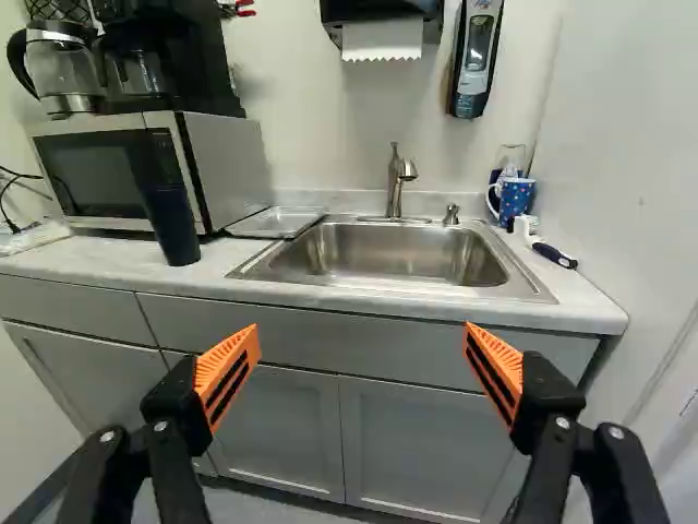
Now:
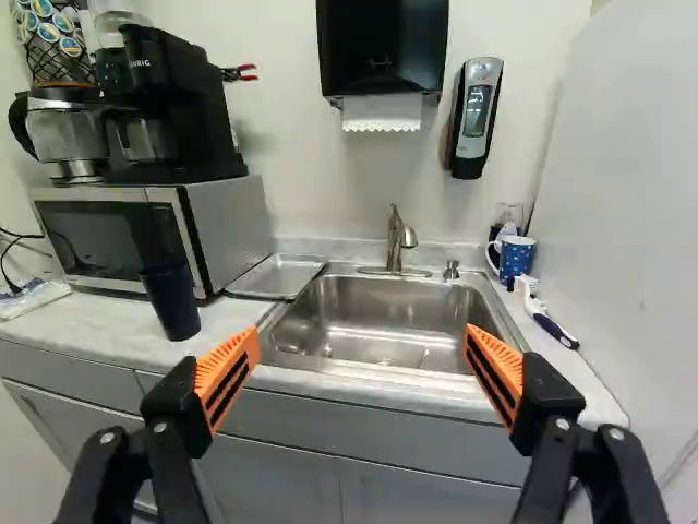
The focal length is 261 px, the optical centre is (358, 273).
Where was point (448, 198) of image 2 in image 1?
[449, 144]
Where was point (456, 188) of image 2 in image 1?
[457, 134]
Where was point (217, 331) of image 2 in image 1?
[217, 260]
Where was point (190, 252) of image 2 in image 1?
[189, 184]
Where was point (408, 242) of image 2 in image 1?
[408, 173]
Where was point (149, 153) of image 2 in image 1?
[147, 87]
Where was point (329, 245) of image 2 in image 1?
[329, 196]
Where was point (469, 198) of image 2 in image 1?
[470, 143]
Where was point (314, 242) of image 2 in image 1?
[314, 194]
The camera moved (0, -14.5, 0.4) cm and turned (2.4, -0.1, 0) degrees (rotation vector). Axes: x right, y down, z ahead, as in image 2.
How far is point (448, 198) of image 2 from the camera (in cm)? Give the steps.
In image 1: (449, 144)
Lens distortion: small
Corrected for the turn = (449, 144) rotated by (-2.4, 0.1, 0) degrees = (448, 157)
Disparity in y = 157 - 198 = -41 px
Pixels from centre = 157 - 273 = -116 px
Depth = (focal length * move down - pixels from centre * move ahead) / disparity = (261 * (-14.5) - (-116) * 0.4) / (-41) = (-3784.5 - (-46.4)) / (-41) = -3738.1 / (-41) = 91.2 cm
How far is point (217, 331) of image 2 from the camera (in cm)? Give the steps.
In image 1: (217, 260)
Lens distortion: small
Corrected for the turn = (217, 260) rotated by (-2.4, 0.1, 0) degrees = (218, 271)
Disparity in y = 271 - 331 = -60 px
Pixels from centre = 271 - 273 = -2 px
Depth = (focal length * move down - pixels from centre * move ahead) / disparity = (261 * (-14.5) - (-2) * 0.4) / (-60) = (-3784.5 - (-0.8)) / (-60) = -3783.7 / (-60) = 63.1 cm
